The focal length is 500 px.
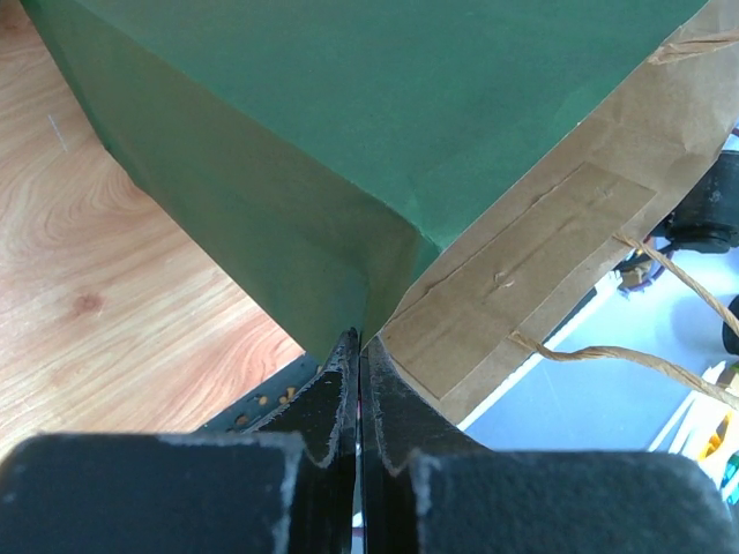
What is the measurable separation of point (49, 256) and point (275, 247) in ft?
0.721

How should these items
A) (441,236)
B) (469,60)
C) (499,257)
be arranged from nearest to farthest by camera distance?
(441,236), (469,60), (499,257)

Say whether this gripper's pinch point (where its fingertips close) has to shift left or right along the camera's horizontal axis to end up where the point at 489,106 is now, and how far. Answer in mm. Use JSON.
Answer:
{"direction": "right", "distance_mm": 32}

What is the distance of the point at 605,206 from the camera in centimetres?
28.7

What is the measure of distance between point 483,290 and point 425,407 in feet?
0.590

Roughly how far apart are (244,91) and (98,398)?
272 millimetres

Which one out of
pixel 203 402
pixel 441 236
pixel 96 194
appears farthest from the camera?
pixel 203 402

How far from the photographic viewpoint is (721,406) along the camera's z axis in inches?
27.81

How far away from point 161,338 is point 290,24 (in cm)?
25.5

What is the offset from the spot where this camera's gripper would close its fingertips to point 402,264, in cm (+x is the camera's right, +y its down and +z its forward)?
(1.0, -2.2, -4.1)

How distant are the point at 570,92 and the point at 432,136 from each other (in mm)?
40

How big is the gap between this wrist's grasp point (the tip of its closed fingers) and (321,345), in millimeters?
23

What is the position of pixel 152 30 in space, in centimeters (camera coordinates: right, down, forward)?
(-6.7, -7.7, 15.4)

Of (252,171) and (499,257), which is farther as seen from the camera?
(499,257)

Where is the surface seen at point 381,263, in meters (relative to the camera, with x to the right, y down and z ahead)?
(0.003, -0.003, 0.115)

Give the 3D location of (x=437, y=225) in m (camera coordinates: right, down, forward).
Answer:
(0.014, -0.010, 0.102)

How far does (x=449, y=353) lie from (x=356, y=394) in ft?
0.472

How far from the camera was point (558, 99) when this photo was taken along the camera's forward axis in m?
0.124

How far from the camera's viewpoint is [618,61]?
13.3 cm

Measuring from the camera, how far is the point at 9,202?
11.29 inches

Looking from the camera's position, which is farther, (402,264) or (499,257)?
(499,257)

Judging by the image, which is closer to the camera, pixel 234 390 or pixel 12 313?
pixel 12 313

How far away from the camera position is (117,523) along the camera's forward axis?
0.100 ft

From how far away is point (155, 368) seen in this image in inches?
13.26

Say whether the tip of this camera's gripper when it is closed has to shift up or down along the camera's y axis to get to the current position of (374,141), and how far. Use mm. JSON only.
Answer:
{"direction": "up", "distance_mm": 50}

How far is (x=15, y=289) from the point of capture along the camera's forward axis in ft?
0.959

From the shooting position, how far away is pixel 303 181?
121mm
